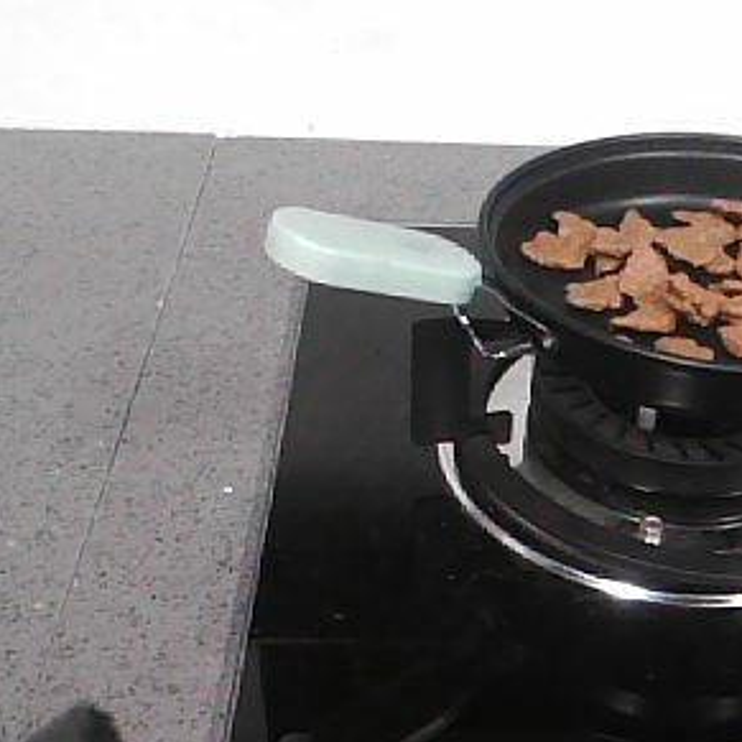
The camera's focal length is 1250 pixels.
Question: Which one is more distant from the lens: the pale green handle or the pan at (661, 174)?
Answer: the pan

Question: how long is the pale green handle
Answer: 2.4 in

